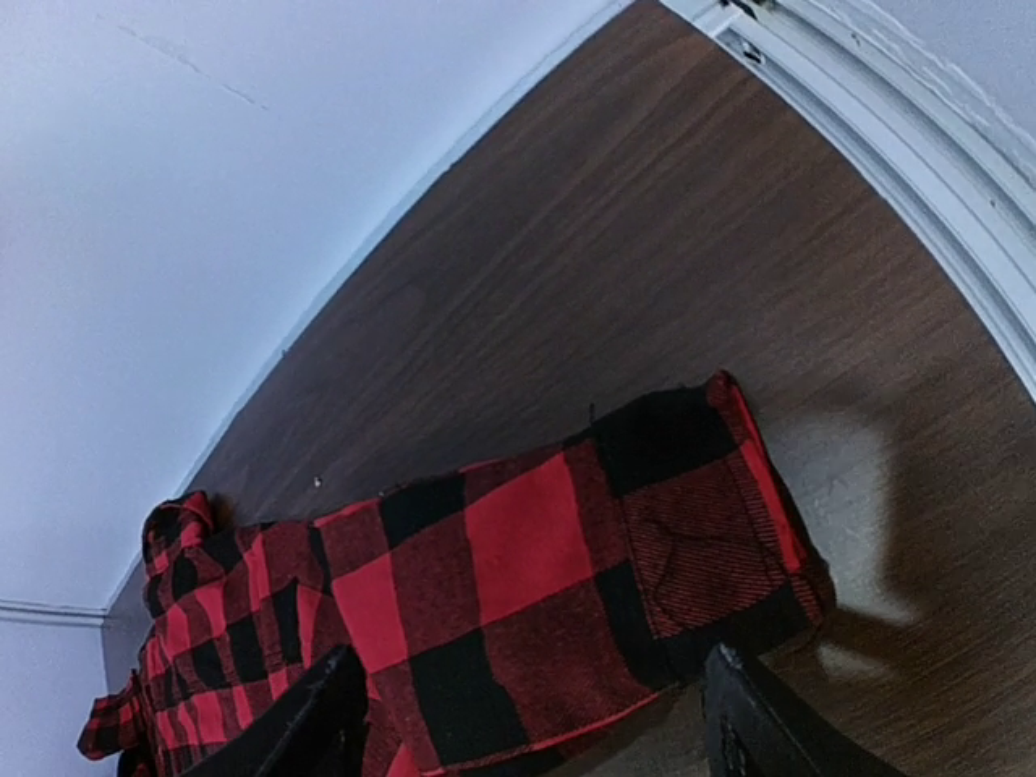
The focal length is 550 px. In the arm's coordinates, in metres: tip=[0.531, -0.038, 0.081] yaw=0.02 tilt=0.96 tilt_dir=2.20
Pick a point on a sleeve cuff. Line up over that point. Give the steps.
Sleeve cuff: at (711, 518)
Where the gripper would land: (648, 646)
Gap right in the image ≈ 0.016 m
Gap up in the image ≈ 0.032 m
Image right, in the arm's axes = (cos(yaw), sin(yaw)) = (cos(0.02), sin(0.02)) = (1.000, 0.020)
Image up, in the arm's axes = (-sin(yaw), cos(yaw)) = (-0.020, 1.000)
Move = gap right × image right + gap up × image up = 0.016 × (1.000, 0.020) + 0.032 × (-0.020, 1.000) = (0.015, 0.032) m
New position = tip + move = (0.531, -0.038) + (0.015, 0.032) = (0.546, -0.006) m
Length of the move = √(0.015² + 0.032²) = 0.035 m
Lined up before the move (within 0.02 m)? 0.035 ≥ 0.02, so no
